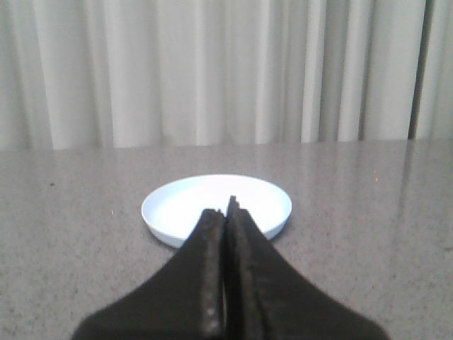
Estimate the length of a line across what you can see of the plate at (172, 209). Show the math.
Actual span: about 17.9 cm
Edges: (142, 215), (291, 202)
Span in pixels = sqrt((291 - 142)^2 + (215 - 202)^2) = 150 px
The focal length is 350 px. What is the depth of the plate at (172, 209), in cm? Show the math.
Distance from the camera = focal length * actual span / span in pixels = 350 * 17.9 / 150 = 41.8 cm
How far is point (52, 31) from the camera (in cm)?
67.8
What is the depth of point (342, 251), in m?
0.360
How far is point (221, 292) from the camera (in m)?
0.073
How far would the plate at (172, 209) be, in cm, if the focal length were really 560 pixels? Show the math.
Distance from the camera = focal length * actual span / span in pixels = 560 * 17.9 / 150 = 66.8 cm
